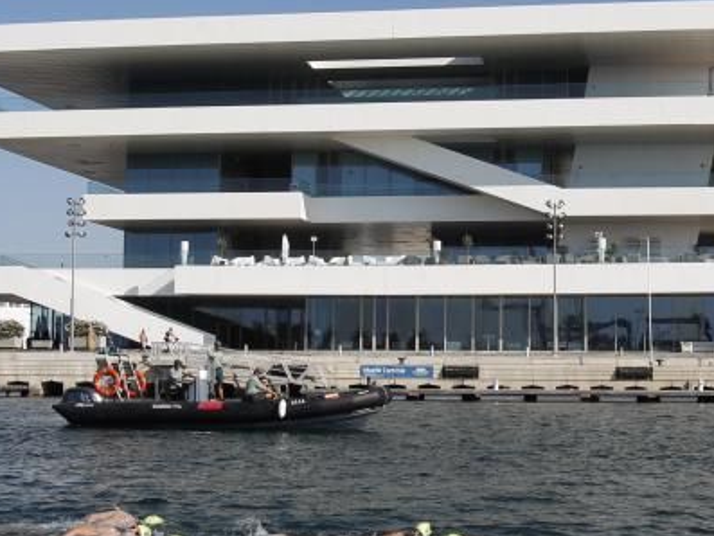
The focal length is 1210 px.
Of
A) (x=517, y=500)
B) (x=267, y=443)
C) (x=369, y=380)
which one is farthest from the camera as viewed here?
(x=369, y=380)

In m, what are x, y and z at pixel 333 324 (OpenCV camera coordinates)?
(-0.99, 2.54, 54.54)

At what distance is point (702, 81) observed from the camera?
53.4m

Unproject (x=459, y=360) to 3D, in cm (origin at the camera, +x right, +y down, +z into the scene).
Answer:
(429, 385, 4997)

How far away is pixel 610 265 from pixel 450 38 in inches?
474

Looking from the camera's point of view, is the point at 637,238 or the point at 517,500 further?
the point at 637,238

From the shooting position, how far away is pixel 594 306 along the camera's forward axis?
5131cm

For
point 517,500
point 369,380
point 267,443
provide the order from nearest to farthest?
point 517,500, point 267,443, point 369,380

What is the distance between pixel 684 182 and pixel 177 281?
23048 millimetres

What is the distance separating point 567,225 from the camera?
178 feet

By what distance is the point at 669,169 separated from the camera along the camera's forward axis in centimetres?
5310

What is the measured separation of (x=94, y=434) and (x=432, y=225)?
26.3 meters

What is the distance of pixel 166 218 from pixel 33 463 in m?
30.2

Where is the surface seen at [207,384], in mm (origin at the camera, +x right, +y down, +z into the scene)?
(-4093, 3221, 34048)

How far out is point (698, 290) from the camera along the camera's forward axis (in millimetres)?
49986

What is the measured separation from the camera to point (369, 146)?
54609mm

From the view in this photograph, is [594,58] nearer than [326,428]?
No

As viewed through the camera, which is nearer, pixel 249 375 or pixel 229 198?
pixel 249 375

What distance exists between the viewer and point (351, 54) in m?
54.9

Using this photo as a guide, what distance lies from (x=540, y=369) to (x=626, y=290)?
5.50m

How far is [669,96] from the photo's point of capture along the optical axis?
51.6 meters

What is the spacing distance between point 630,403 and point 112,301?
2396cm

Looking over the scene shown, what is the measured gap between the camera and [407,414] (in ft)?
130
